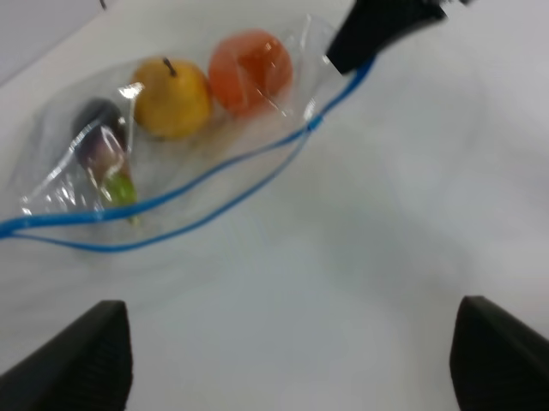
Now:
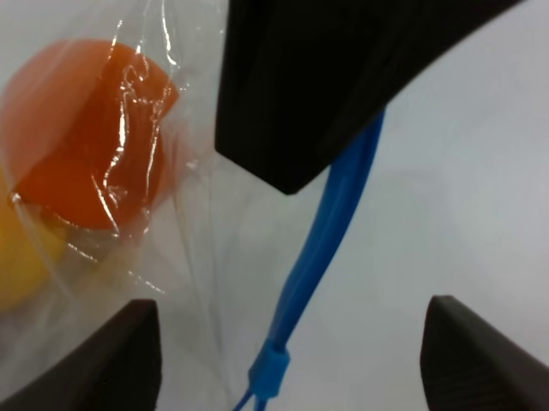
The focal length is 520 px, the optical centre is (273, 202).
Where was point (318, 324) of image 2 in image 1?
[323, 188]
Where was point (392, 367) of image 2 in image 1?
[349, 210]
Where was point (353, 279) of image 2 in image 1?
[343, 177]
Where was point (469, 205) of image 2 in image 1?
[400, 163]
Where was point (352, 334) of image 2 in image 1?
[336, 195]
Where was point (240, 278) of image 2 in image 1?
[293, 164]
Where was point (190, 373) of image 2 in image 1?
[261, 193]
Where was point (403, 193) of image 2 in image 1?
[375, 151]
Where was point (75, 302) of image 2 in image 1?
[213, 154]
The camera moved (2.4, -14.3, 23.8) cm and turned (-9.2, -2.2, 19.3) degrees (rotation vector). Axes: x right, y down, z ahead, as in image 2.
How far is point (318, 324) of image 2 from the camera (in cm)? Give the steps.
In image 1: (323, 188)
Lens distortion: small
Without the rotation = (323, 188) rotated by (9.2, 2.2, -19.3) degrees = (322, 85)
Shift in y = 85 - 324 = -239 px
Pixels from centre = 85 - 202 = -117 px
Depth = (focal length * move down - pixels from centre * move ahead) / shift = (520 * (-14.3) - (-117) * 23.8) / (-239) = (-7436 - (-2784.6)) / (-239) = -4651.4 / (-239) = 19.5 cm
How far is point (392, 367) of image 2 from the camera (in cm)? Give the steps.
In image 1: (349, 210)
Lens distortion: small
Without the rotation = (349, 210) rotated by (9.2, 2.2, -19.3) degrees = (355, 98)
Shift in y = 98 - 367 = -269 px
Pixels from centre = 98 - 202 = -104 px
Depth = (focal length * move down - pixels from centre * move ahead) / shift = (520 * (-14.3) - (-104) * 23.8) / (-269) = (-7436 - (-2475.2)) / (-269) = -4960.8 / (-269) = 18.4 cm
